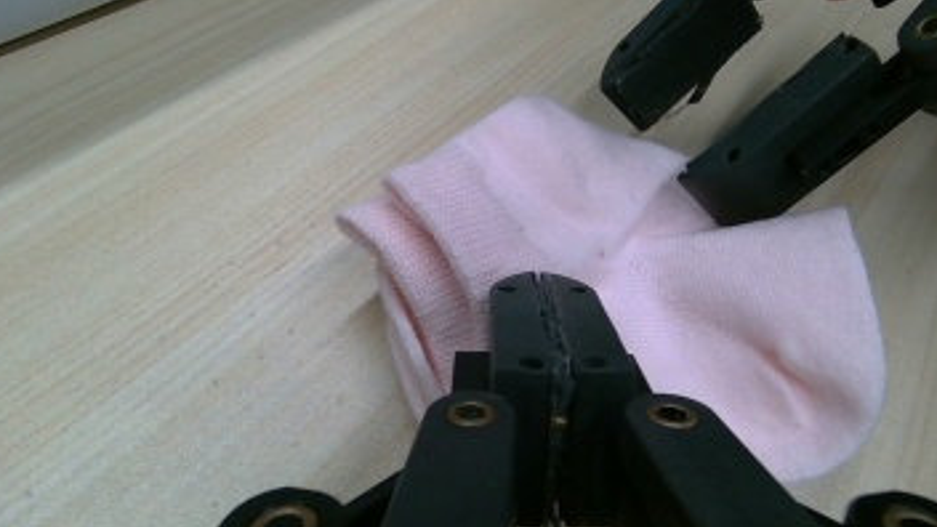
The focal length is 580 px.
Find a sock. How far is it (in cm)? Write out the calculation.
Location: (736, 307)
Endpoints: (349, 235), (879, 327)
Size in the image = sqrt((879 - 349)^2 + (327 - 235)^2) = 538 px
Physical size: about 9.2 cm
Distance from the camera = focal length * physical size / size in the image = 580 * 9.2 / 538 = 9.9 cm
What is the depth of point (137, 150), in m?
0.142
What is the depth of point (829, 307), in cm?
9.6
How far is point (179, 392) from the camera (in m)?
0.113
